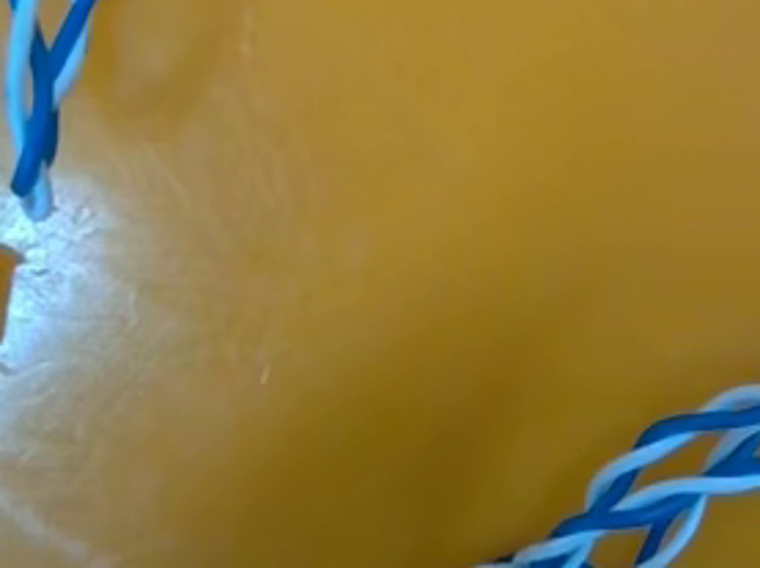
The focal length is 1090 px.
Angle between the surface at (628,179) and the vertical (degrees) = 90
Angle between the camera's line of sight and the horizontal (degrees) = 72
